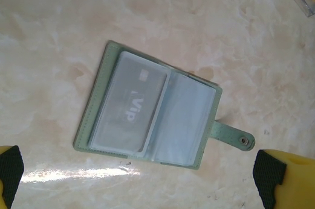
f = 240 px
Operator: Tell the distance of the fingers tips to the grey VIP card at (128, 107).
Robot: 13.7 cm
